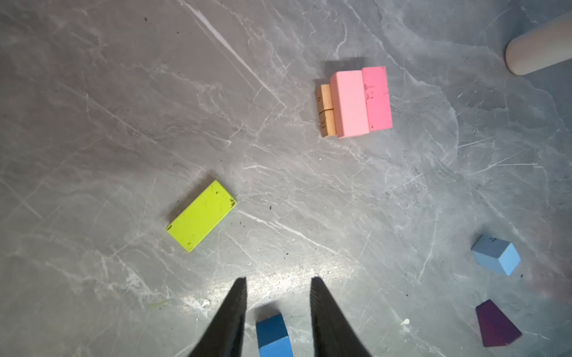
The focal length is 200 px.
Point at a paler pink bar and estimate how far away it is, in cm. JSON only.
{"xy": [346, 82], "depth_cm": 20.1}
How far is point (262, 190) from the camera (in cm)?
21.2
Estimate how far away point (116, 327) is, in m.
0.185
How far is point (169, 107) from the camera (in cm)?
19.1
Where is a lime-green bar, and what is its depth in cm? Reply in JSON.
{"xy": [205, 212], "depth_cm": 18.6}
